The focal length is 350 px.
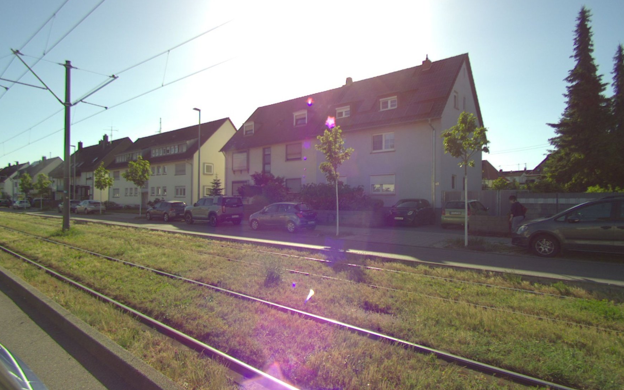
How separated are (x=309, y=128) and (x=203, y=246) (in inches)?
788

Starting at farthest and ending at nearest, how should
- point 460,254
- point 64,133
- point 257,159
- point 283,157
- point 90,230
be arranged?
point 257,159 > point 283,157 > point 90,230 > point 64,133 > point 460,254

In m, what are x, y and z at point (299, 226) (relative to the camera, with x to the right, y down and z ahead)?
(-0.62, 1.46, 16.92)

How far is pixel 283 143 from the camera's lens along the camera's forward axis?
3098cm

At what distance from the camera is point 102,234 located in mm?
14584

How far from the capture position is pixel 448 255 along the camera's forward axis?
10006mm

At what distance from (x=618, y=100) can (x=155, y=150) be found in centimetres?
4643

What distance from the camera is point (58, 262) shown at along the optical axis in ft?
25.6

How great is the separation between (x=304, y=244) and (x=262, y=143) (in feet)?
70.3

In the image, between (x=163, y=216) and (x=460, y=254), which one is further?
(x=163, y=216)

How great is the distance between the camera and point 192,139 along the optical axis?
4244 cm

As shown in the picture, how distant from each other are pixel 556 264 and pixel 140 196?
163 ft

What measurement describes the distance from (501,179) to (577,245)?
261 feet

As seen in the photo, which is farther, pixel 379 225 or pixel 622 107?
pixel 622 107

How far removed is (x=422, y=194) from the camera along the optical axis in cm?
2305

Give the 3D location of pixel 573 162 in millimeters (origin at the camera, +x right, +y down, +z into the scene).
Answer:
(16561, -1990, 23100)

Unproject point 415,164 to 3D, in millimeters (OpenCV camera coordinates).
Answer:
(6722, -1949, 23371)

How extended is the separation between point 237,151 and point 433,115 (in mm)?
19601

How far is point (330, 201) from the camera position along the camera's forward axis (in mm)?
22194

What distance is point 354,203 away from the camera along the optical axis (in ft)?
72.7

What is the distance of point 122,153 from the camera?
5231 cm

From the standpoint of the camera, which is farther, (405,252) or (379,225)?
(379,225)

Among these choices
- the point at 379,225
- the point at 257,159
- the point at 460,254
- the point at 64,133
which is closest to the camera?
the point at 460,254
